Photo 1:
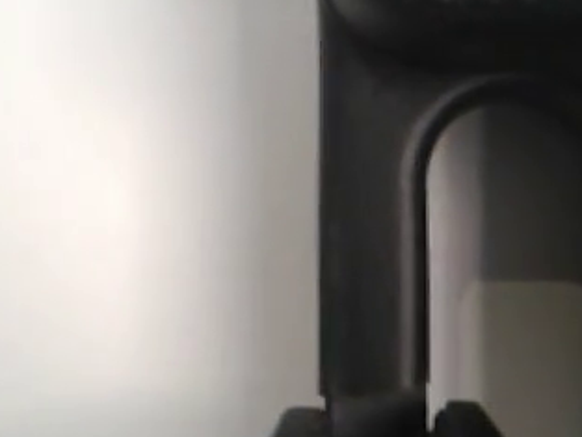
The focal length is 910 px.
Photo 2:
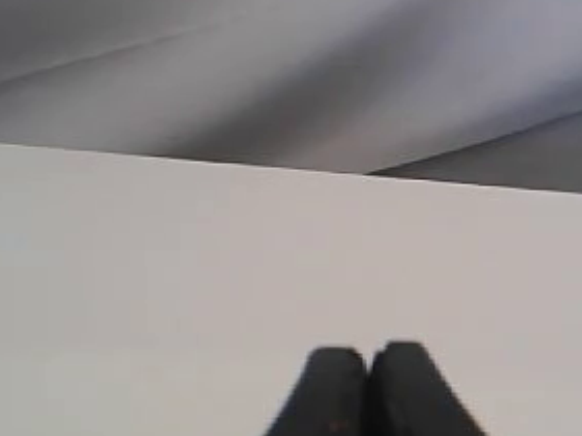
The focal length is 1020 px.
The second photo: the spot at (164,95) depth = 97.3 cm
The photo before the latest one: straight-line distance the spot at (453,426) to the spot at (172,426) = 5.8 cm
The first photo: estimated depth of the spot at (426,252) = 11.5 cm
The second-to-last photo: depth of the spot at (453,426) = 10.6 cm
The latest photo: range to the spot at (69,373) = 49.4 cm
